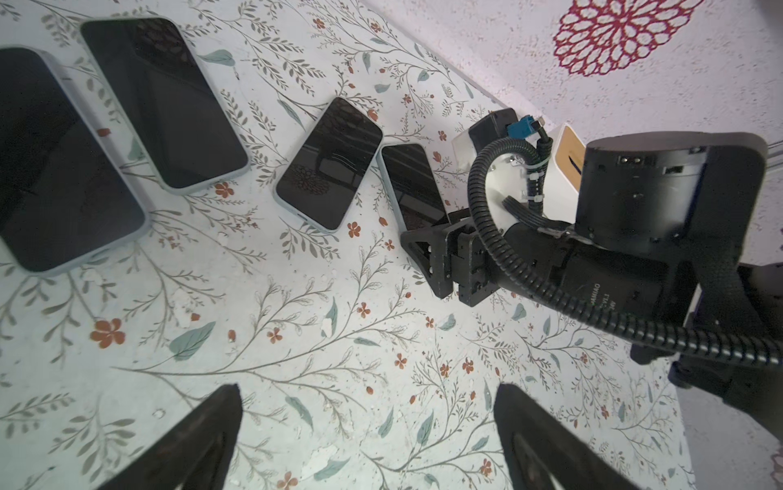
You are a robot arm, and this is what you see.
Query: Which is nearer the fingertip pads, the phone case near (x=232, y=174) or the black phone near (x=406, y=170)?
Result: phone case
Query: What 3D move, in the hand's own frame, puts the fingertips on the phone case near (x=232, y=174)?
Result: 11.8 cm to the left, then 2.9 cm up, then 18.6 cm forward
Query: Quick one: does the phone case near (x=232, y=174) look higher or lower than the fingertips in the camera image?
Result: higher
